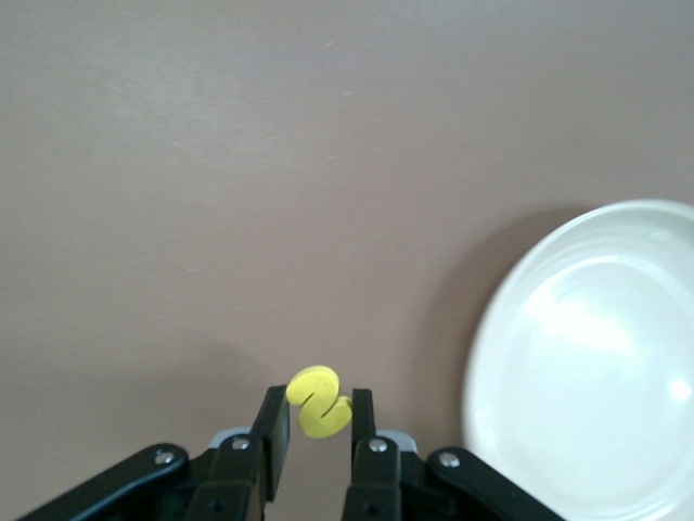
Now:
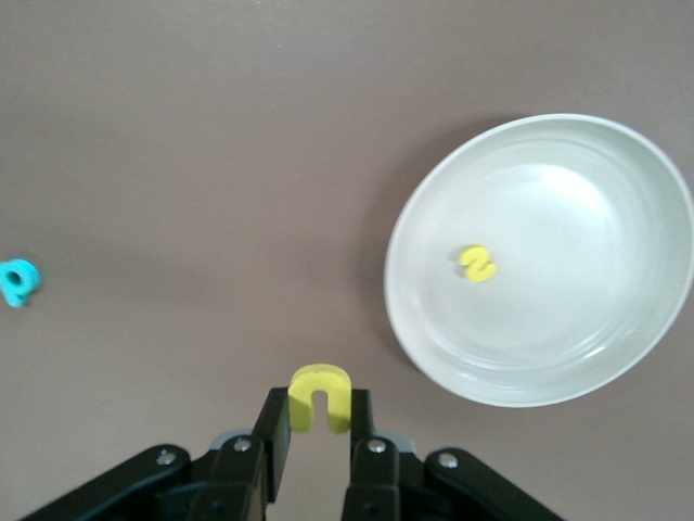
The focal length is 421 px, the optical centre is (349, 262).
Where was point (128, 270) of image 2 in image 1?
[58, 365]
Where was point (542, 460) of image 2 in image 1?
out of view
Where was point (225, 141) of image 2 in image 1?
[256, 194]
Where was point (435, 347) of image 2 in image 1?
hidden
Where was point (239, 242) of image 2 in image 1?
[248, 334]
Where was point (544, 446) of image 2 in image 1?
out of view
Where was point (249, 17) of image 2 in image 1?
[315, 61]
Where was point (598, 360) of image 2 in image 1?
out of view
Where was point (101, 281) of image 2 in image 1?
[2, 381]
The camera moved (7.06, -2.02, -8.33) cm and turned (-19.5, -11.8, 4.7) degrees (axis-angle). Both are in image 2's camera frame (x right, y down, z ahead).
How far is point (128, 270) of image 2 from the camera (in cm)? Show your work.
Same point in image 1: (58, 365)
Lens distortion: small
Corrected for the turn = (58, 365) rotated by (19.5, 11.8, -4.7) degrees = (180, 233)
Shift in x = 180 - 128 = 52 px
Pixels from centre = 180 - 349 = -169 px
Depth = (focal length * move right - pixels from centre * move ahead) / shift = (421 * 7.06 - (-169) * (-8.33)) / 52 = (2972.26 - 1407.77) / 52 = 1564.49 / 52 = 30.1 cm
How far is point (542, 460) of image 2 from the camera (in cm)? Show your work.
Same point in image 1: out of view, so can't triangulate
Depth: about 34.3 cm
